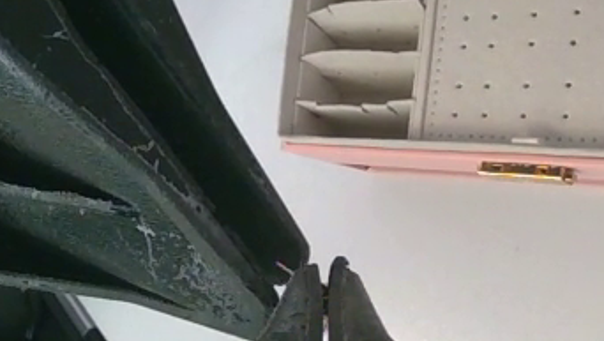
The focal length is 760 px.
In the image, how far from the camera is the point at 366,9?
33.2 cm

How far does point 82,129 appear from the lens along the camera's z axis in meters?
0.138

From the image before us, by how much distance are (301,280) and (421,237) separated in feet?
0.856

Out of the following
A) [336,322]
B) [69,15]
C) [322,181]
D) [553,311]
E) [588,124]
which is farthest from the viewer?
[322,181]

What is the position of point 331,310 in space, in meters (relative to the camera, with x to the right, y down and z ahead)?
(0.005, 0.022, 0.120)

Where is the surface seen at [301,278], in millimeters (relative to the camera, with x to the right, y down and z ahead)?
(0, 19, 137)

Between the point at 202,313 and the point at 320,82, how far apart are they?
21.3 centimetres

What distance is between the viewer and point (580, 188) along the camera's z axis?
0.344 meters

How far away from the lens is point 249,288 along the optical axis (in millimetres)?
145

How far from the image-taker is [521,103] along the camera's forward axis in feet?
0.950

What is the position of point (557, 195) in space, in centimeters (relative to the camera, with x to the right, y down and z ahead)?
(11.9, 1.2, 35.0)

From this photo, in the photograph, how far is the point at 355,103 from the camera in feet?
1.159

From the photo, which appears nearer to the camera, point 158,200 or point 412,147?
point 158,200

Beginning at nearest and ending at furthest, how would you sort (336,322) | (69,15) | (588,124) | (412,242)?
(336,322) → (69,15) → (588,124) → (412,242)

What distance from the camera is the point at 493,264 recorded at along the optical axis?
1.193 feet

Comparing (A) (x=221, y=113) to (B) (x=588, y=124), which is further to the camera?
(B) (x=588, y=124)

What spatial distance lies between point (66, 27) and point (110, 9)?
1.2cm

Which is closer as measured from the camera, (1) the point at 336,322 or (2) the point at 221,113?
(1) the point at 336,322

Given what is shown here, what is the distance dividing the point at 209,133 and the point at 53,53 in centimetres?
3.2

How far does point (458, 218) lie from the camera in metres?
0.377

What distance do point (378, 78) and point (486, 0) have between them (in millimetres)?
59

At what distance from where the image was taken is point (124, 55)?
0.459ft

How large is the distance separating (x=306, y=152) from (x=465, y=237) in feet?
0.301
